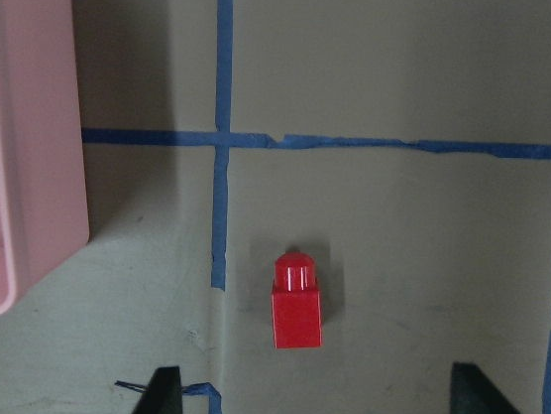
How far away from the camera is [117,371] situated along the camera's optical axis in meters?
0.337

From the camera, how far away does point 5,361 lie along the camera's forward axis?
1.118 feet

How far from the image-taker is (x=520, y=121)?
0.300 m

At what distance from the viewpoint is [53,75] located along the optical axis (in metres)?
0.270

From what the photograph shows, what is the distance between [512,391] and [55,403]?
0.335m

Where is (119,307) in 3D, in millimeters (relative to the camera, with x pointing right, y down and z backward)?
(-112, 72, -330)

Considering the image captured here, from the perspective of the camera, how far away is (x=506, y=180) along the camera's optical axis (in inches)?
12.02

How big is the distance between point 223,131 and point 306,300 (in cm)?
12.4

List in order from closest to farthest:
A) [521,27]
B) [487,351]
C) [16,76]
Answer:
[16,76] → [521,27] → [487,351]

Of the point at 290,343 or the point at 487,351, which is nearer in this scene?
the point at 290,343

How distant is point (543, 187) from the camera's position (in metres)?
0.305

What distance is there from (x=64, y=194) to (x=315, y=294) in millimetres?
166

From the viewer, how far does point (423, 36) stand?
29.5cm

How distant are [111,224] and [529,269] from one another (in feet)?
0.950

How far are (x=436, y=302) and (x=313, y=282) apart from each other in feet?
0.300

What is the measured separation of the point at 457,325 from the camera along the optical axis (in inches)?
12.63

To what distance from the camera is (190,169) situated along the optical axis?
31.4 cm

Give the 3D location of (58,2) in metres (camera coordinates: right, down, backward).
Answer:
(-0.131, -0.124, -0.281)

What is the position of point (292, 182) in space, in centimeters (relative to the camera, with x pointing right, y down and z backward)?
(1.2, -1.7, -31.2)

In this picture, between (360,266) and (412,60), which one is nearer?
(412,60)

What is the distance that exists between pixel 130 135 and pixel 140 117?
0.014 meters

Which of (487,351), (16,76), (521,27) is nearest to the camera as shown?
(16,76)

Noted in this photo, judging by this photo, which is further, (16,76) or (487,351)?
(487,351)
